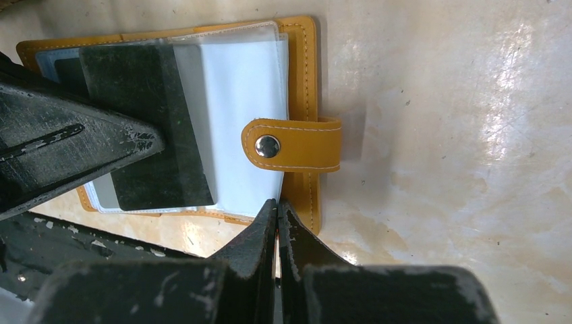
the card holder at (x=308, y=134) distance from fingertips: 2 in.
